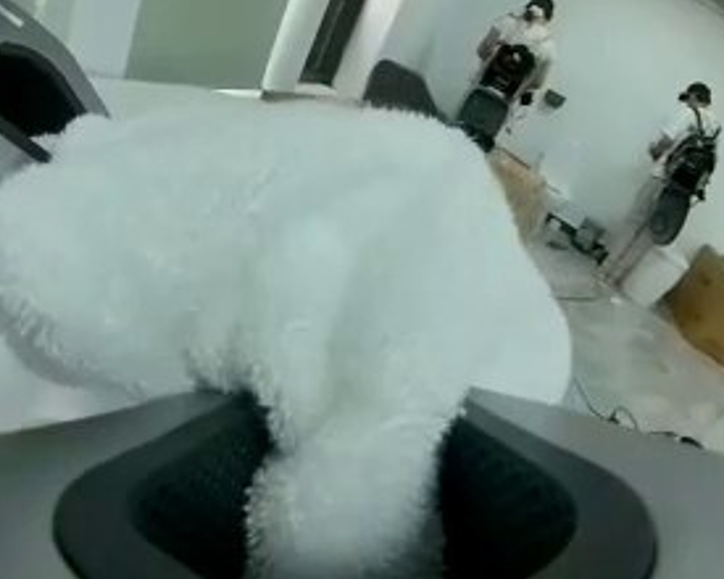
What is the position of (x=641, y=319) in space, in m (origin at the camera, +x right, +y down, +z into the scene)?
(1.931, 0.292, 2.490)

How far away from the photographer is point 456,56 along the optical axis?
3.00m

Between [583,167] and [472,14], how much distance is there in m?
1.64

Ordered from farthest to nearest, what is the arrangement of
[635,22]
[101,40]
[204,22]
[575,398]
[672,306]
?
1. [672,306]
2. [635,22]
3. [575,398]
4. [204,22]
5. [101,40]

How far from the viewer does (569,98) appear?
2779 mm

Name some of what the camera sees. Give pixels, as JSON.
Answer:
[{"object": "grip", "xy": [175, 543]}]

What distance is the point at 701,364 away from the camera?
2.33 m

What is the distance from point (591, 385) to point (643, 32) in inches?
108.55

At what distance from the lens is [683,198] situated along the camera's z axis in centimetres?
224.2

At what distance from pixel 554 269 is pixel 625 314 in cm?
59.3

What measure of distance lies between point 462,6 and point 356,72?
1403 mm

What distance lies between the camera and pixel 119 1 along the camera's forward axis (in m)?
0.76

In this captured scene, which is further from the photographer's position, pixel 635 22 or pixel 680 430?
pixel 635 22

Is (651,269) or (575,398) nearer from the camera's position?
(575,398)

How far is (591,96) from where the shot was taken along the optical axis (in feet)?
8.86

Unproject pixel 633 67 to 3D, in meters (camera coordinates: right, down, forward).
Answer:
(2.210, -1.664, 2.457)

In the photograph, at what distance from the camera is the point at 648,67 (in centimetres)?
240.2

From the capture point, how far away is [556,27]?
8.406ft
